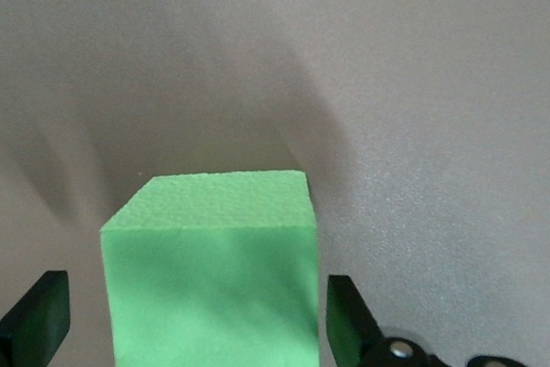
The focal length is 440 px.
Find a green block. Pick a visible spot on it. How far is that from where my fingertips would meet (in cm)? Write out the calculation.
Where the fingertips would meet: at (198, 296), depth ≈ 16.4 cm
Green block: at (212, 256), depth ≈ 11.8 cm
Forward = object depth − fingertip depth = 11.8 − 16.4 = -4.6 cm
Right of the fingertips ≈ 0.6 cm
Down from the fingertips ≈ -2.8 cm
Total distance = √(forward² + right² + down²) = √((-4.6)² + 0.6² + (-2.8)²) = 5.4 cm
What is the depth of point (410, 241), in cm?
17.4
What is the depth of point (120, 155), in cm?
17.7
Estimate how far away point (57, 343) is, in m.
0.141
